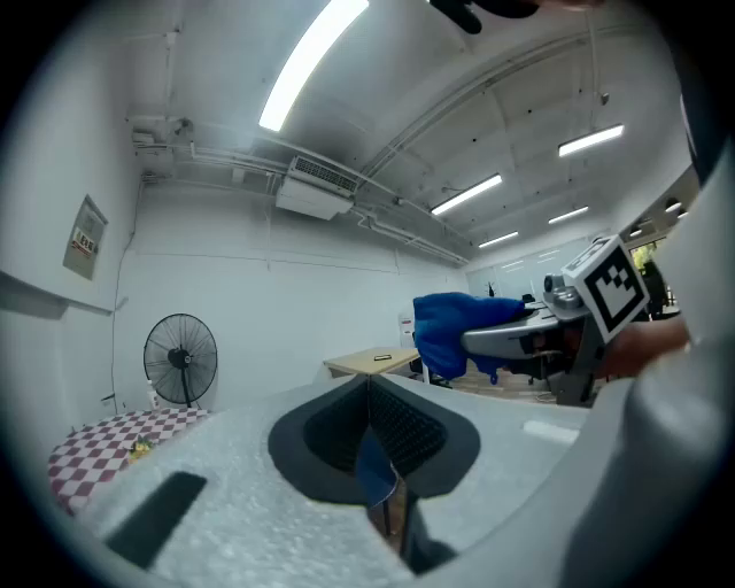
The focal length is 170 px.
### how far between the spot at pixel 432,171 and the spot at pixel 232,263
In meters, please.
About 3.64m.

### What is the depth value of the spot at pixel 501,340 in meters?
About 0.13m.

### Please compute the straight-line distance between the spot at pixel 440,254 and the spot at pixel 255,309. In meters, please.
About 4.81m.

